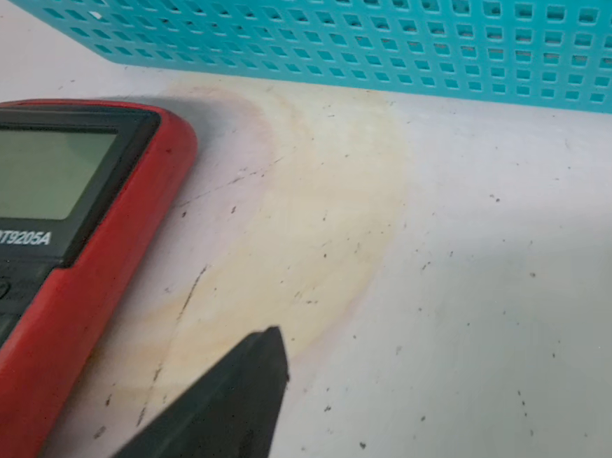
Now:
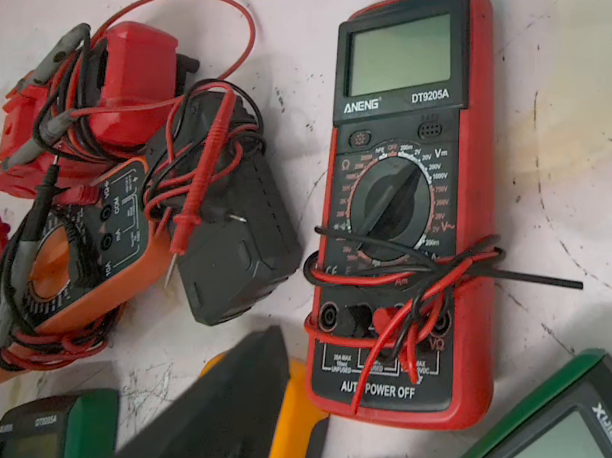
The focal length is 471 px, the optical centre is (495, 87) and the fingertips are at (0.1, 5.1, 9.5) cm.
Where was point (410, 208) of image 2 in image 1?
out of view
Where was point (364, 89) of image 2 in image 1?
out of view
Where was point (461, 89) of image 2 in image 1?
[73, 238]
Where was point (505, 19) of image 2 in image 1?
[209, 166]
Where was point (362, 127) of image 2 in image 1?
out of view
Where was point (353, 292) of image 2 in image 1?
out of view
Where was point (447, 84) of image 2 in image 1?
[57, 226]
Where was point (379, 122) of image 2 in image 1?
out of view
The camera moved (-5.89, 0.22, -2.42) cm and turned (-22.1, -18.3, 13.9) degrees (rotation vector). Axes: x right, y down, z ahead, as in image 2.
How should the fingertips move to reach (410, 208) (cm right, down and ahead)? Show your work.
Same point in image 1: out of view, so can't triangulate
Depth: about 21.8 cm
Right of the camera: about -4.0 cm
Down from the camera: about 5.2 cm
Offset = (right, down, depth) - fingertips = (-4.0, 5.2, 21.8) - (0.1, 5.1, 9.5) = (-4.1, 0.1, 12.3) cm
Is that point where the fingertips would close? no
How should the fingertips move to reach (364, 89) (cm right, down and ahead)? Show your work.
Same point in image 1: out of view, so can't triangulate
Depth: about 24.9 cm
Right of the camera = (x - centre x) * depth / focal length = (364 - 495) * 24.9 / 471 = -6.9 cm
Down from the camera = (y - centre y) * depth / focal length = (89 - 87) * 24.9 / 471 = 0.1 cm
Offset = (right, down, depth) - fingertips = (-6.9, 0.1, 24.9) - (0.1, 5.1, 9.5) = (-7.0, -5.0, 15.4) cm
Is that point where the fingertips would close? no
